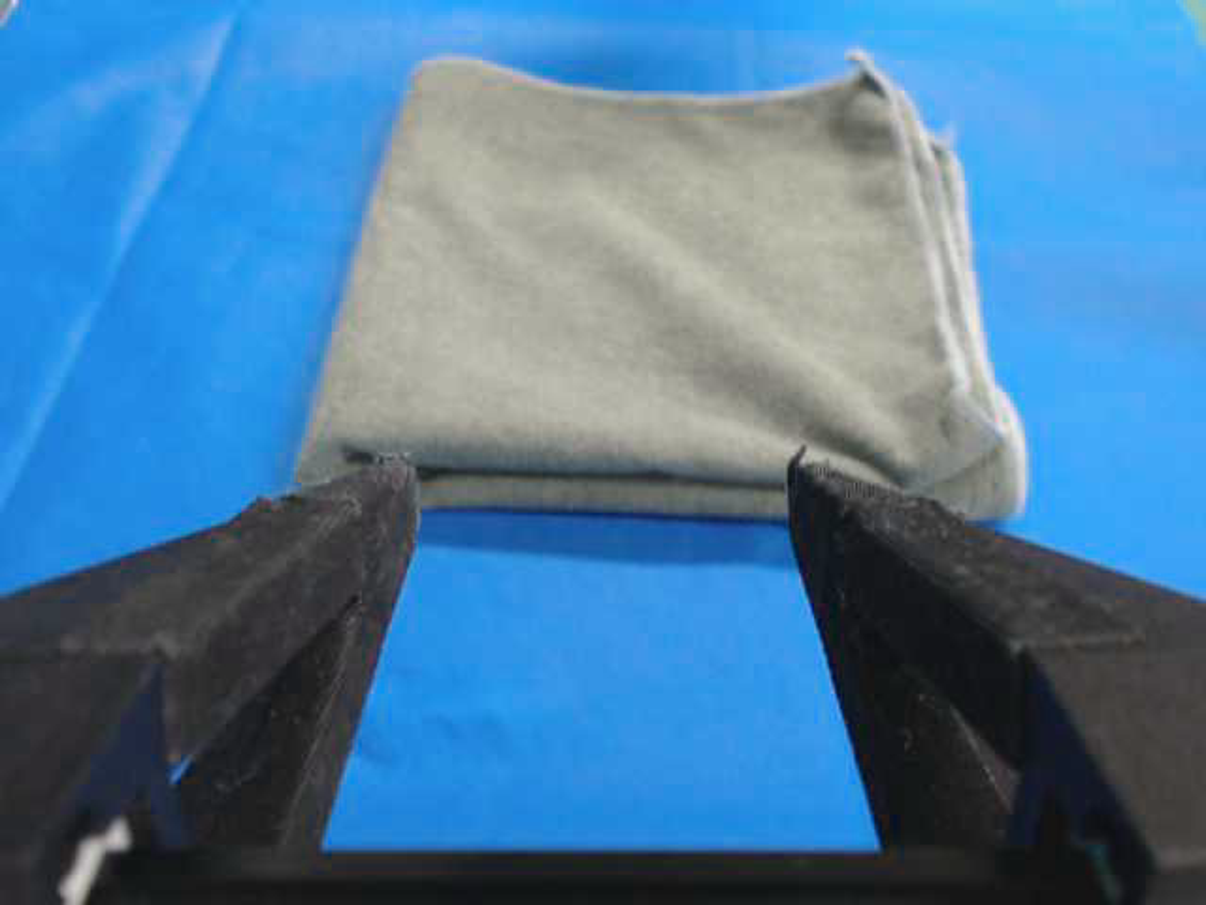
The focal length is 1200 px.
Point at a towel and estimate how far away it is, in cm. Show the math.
Position in the image: (617, 300)
Edge pixels: (347, 285), (975, 285)
Size in pixels = 975 - 347 = 628 px
Real size ≈ 24.1 cm
Depth = focal length * real size / size in pixels = 1200 * 24.1 / 628 = 46.1 cm
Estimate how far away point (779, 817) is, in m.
0.34
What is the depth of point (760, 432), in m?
0.41
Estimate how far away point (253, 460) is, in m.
0.43
